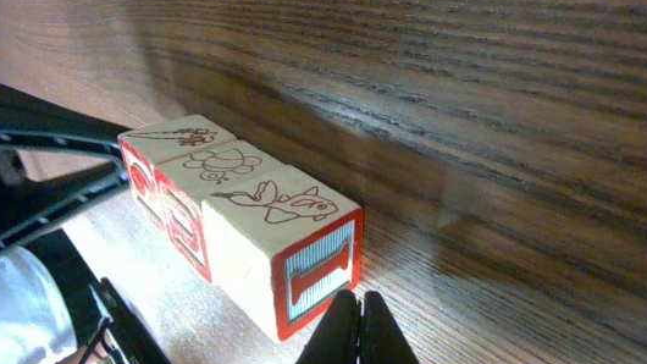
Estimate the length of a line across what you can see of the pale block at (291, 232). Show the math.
Physical size: about 4.0 cm
Edges: (223, 287), (340, 194)
Size in pixels = sqrt((340 - 223)^2 + (287 - 194)^2) = 149 px
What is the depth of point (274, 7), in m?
0.104
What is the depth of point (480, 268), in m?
0.084
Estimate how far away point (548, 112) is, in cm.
6.4
